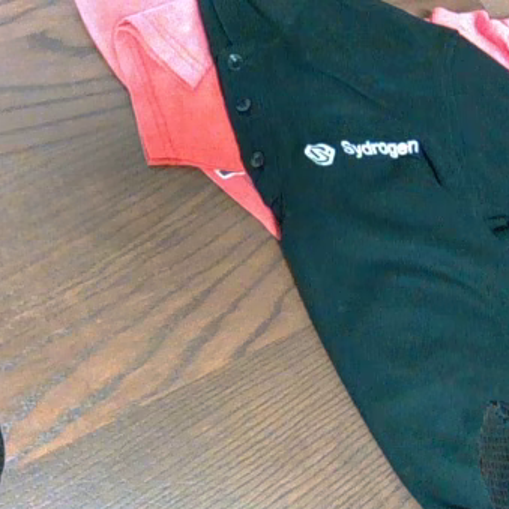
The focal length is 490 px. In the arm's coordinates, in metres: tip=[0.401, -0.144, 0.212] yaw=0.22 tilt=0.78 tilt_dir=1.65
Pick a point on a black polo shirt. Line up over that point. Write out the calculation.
Black polo shirt: pixel (428, 174)
Going straight down, the gripper lands at: (185, 443)
Error right in the picture ~ 0.168 m
Error up in the picture ~ 0.187 m
Picture right, in the arm's axes = (cos(yaw), sin(yaw)) = (cos(0.22), sin(0.22)) = (0.976, 0.218)
Picture up, in the arm's axes = (-sin(yaw), cos(yaw)) = (-0.218, 0.976)
Move = error right * picture right + error up * picture up = 0.168 * (0.976, 0.218) + 0.187 * (-0.218, 0.976) = (0.123, 0.219) m
New position = tip + move = (0.401, -0.144) + (0.123, 0.219) = (0.524, 0.075) m
Length of the move = sqrt(0.123**2 + 0.219**2) = 0.251 m
Lined up to begin with (within 0.02 m)? 0.251 >= 0.02, so no
